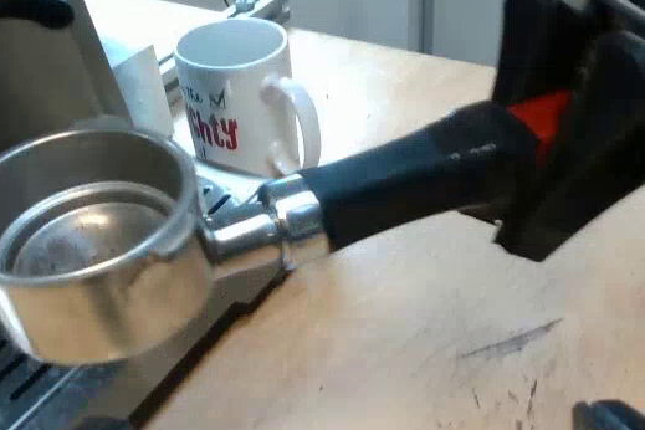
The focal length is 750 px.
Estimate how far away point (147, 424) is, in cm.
40.5
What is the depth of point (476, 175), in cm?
22.7
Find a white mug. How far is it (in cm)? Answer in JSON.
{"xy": [245, 103], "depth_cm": 51.8}
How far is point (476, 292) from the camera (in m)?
0.469
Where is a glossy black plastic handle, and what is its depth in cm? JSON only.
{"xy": [466, 159], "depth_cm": 22.5}
